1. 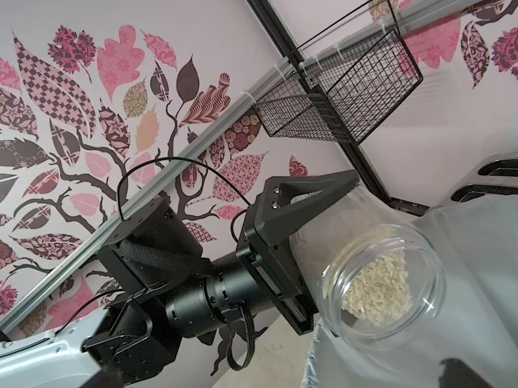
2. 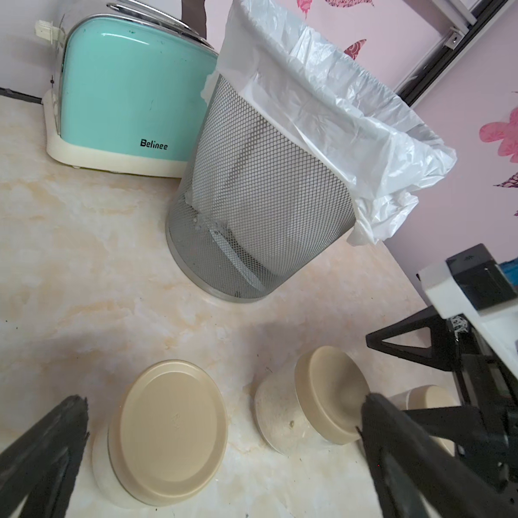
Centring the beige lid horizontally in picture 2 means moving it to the right.
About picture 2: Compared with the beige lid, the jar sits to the right in the photo.
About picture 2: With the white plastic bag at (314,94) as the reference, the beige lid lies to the left in the picture.
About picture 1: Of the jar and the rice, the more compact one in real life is the rice.
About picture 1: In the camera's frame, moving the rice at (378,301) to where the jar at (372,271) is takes 0.4 cm to the left, 1.7 cm up and 0.1 cm back.
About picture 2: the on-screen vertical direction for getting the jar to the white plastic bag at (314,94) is up
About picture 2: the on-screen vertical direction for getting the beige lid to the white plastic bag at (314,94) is up
